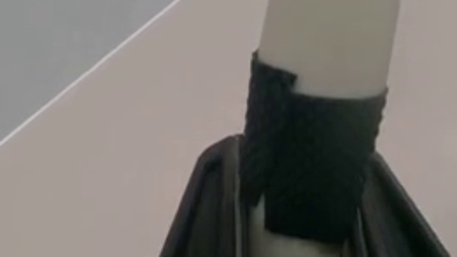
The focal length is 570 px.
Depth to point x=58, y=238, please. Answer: 52.0 centimeters
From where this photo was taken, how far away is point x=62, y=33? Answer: 77.2 centimeters
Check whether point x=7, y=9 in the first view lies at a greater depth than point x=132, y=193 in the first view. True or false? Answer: true
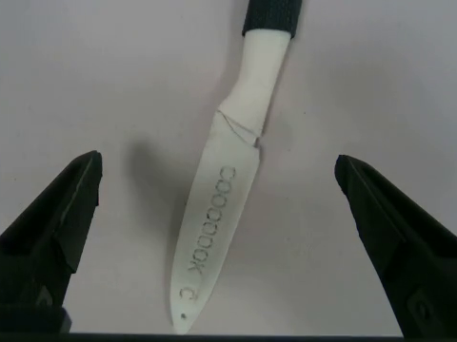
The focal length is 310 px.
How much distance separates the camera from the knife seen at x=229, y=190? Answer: 15.7 centimeters
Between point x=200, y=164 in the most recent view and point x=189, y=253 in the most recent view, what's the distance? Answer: 4.7 centimeters
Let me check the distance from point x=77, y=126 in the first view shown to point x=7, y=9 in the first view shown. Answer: 15.3 centimeters
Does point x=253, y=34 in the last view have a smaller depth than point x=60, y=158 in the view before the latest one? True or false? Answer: true
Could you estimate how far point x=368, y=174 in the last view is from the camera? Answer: 11.3 centimeters
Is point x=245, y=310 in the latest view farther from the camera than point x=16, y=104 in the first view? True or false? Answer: false
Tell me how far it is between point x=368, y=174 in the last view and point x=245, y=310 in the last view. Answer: 11.8 centimeters
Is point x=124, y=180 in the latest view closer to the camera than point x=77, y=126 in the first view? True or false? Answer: true
